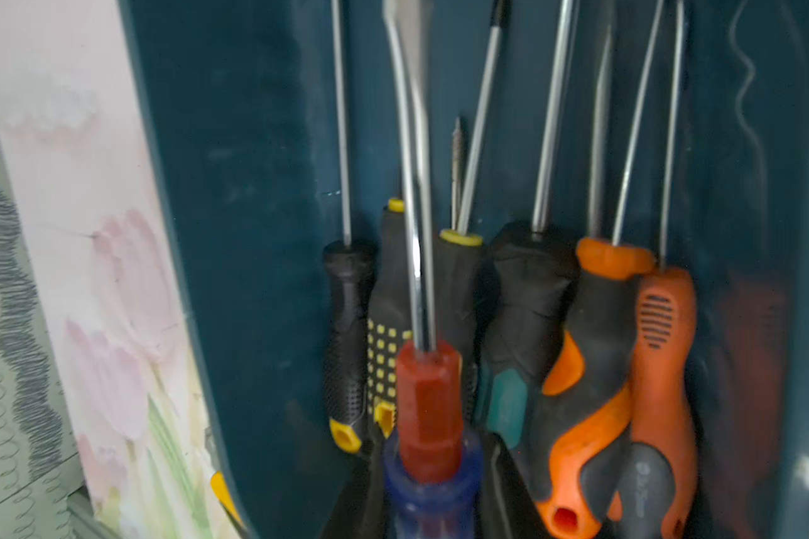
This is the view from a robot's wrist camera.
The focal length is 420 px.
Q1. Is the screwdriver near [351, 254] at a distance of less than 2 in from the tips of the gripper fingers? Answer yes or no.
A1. No

